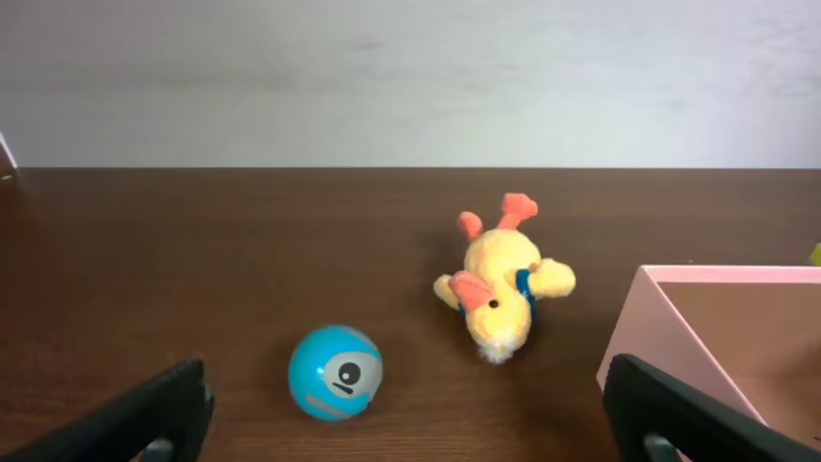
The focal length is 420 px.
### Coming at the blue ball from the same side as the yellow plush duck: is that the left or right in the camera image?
Right.

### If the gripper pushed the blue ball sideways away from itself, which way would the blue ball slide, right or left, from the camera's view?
Left.

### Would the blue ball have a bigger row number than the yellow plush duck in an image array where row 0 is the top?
Yes.

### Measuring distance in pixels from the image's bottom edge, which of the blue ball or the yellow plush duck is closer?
The blue ball.

